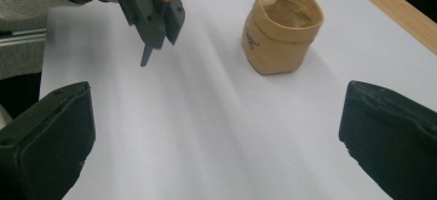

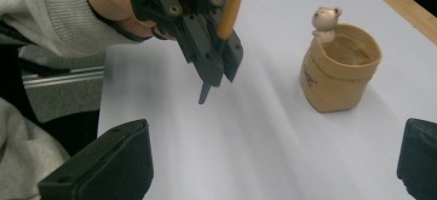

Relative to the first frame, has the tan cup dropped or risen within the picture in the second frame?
dropped

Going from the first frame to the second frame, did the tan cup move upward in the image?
no

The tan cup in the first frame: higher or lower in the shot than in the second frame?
higher

